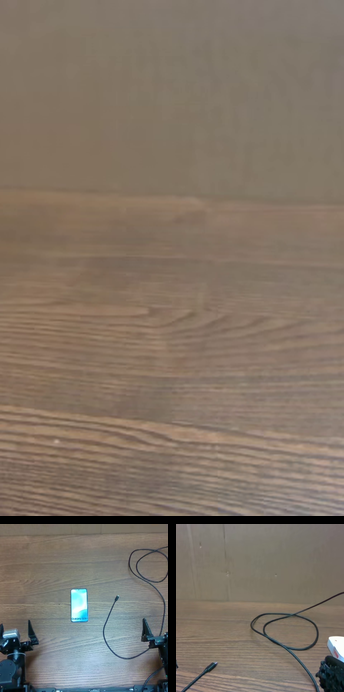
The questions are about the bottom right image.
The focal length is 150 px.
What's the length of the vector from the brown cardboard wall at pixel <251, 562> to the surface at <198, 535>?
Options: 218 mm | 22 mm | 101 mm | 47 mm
218 mm
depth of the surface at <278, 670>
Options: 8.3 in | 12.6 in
12.6 in
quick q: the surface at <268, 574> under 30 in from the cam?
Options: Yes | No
Yes
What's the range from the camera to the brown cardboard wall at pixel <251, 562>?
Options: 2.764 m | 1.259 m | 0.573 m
0.573 m
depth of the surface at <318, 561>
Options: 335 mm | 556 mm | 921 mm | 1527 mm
556 mm
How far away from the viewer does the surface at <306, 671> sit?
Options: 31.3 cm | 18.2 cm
31.3 cm
